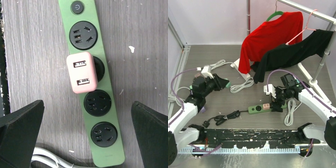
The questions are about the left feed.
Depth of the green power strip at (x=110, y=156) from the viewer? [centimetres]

20.7 cm

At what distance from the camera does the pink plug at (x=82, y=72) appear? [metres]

0.151 m

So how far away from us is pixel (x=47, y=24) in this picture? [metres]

0.225 m

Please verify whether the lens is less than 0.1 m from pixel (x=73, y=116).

no

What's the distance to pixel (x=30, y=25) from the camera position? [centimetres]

22.8 cm

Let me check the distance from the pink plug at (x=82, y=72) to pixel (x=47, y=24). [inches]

4.7 in

